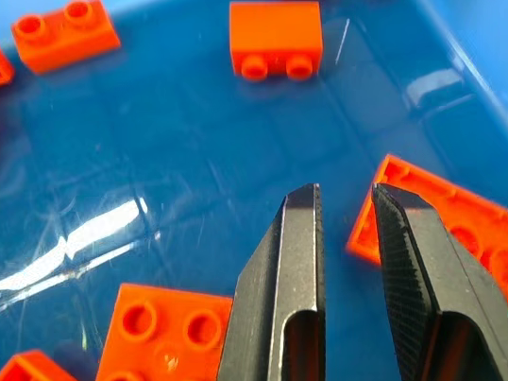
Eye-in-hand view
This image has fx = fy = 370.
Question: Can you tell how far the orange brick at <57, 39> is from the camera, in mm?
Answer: 137 millimeters

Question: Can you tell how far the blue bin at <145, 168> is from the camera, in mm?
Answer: 133 millimeters

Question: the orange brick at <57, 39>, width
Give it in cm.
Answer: 1.9 centimeters

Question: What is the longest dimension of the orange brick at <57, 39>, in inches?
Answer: 1.3 inches

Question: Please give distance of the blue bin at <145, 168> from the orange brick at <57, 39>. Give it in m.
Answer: 0.060 meters

